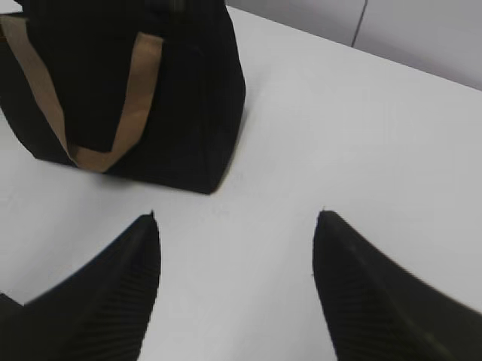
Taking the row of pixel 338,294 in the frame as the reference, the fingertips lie above it.
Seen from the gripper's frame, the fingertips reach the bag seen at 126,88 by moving 9.6 cm to the left, 0.0 cm up and 23.3 cm forward.
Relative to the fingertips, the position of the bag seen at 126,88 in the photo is higher.
